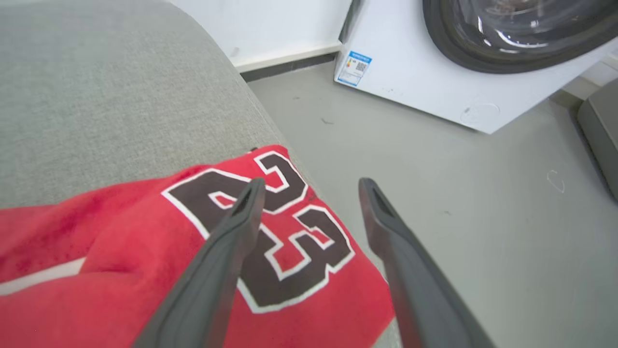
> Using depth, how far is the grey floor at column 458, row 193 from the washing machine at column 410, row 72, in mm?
approximately 387 mm
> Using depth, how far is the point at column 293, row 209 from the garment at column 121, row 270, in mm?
approximately 86 mm
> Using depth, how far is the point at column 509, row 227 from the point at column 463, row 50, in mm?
approximately 488 mm
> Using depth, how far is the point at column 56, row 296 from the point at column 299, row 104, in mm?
approximately 654 mm
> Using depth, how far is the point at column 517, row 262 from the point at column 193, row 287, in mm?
approximately 789 mm
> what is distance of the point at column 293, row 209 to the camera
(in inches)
approximately 5.6 in
